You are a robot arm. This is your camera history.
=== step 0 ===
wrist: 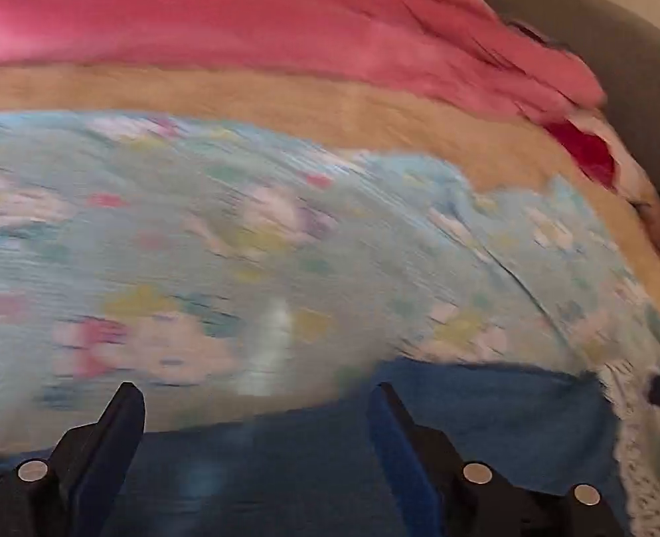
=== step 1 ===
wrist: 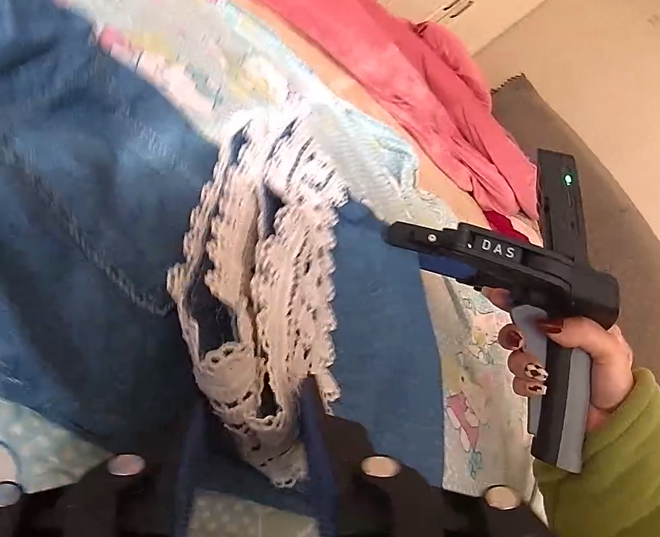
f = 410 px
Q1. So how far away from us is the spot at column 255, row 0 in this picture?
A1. It's roughly 617 mm from the lens.

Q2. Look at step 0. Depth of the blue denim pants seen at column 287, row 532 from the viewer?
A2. 177 mm.

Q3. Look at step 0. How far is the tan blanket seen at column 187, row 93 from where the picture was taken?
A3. It's roughly 499 mm from the lens.

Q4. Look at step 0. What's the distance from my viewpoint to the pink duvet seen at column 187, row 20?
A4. It's about 548 mm away.

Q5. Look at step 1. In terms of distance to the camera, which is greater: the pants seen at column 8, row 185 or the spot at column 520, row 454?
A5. The spot at column 520, row 454 is the farther one.

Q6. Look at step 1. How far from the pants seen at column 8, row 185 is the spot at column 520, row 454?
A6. Just about 492 mm.

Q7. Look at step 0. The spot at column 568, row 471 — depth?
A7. 260 mm, roughly.

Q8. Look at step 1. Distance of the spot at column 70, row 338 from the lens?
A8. Estimated at 96 mm.

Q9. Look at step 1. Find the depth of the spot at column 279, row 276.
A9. Roughly 152 mm from the viewpoint.

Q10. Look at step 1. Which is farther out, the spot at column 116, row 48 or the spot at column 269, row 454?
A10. The farther one is the spot at column 116, row 48.

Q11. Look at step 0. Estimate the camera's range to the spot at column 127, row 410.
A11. Depth: 92 mm.

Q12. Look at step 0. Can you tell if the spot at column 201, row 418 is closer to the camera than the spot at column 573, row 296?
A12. yes

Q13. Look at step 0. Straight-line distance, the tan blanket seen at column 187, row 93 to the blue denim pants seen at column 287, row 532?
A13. 523 mm

